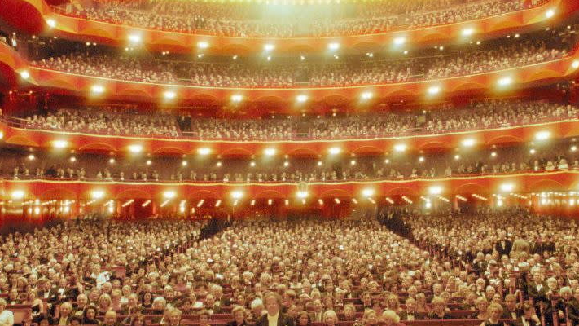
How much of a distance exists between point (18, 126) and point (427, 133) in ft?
79.5

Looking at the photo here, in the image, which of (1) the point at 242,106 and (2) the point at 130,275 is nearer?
(2) the point at 130,275

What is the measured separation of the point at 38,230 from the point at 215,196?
9882 mm

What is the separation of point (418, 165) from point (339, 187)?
20.2 ft

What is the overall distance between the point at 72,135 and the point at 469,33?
82.3 ft

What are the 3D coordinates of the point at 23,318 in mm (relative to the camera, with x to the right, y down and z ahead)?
(-5534, 3234, 10367)

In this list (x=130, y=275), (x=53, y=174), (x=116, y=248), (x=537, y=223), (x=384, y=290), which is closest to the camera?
(x=384, y=290)

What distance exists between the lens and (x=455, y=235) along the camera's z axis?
810 inches

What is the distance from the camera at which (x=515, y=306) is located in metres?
8.10

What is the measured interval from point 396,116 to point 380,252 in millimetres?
19542

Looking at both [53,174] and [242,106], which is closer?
[53,174]

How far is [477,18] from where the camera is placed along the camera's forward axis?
31.2m

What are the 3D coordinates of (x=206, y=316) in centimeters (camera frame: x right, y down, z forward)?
(-132, 246, 785)

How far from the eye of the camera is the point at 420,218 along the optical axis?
1126 inches

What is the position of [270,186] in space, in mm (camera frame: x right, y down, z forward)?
(-1166, 1484, 31179)

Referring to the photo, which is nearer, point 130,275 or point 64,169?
point 130,275

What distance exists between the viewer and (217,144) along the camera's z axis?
31.9 m

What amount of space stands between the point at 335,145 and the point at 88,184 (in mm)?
15226

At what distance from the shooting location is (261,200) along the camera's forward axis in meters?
33.9

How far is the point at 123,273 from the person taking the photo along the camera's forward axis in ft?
52.0

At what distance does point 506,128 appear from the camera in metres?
28.8

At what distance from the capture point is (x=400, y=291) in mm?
11749

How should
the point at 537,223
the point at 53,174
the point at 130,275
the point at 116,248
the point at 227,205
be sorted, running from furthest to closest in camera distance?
the point at 227,205 → the point at 53,174 → the point at 537,223 → the point at 116,248 → the point at 130,275
